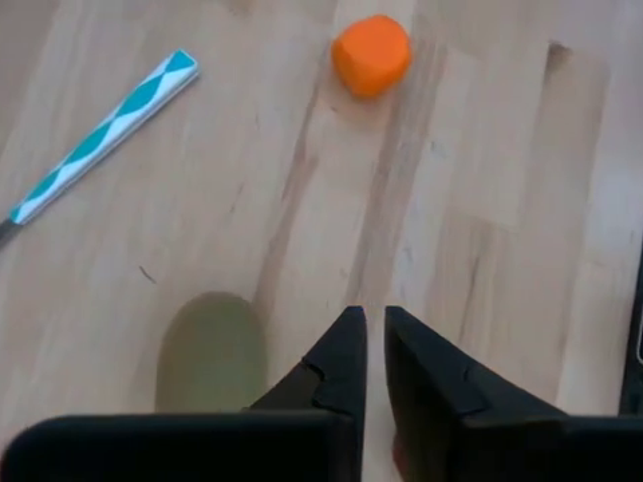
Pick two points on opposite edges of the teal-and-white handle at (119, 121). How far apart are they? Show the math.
Actual size ≈ 12.0 cm
Endpoints: (9, 218), (192, 58)
Size in pixels = √((192 - 9)² + (218 - 58)²) = 243 px
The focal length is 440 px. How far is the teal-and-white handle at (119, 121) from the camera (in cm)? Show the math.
Depth = focal length · actual size / size in pixels = 440 · 12.0 / 243 = 21.7 cm
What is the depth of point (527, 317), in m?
0.26
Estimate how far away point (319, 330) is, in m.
0.23
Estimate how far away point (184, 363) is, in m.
0.22
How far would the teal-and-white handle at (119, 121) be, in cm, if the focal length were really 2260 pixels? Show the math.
Depth = focal length · actual size / size in pixels = 2260 · 12.0 / 243 = 111.6 cm
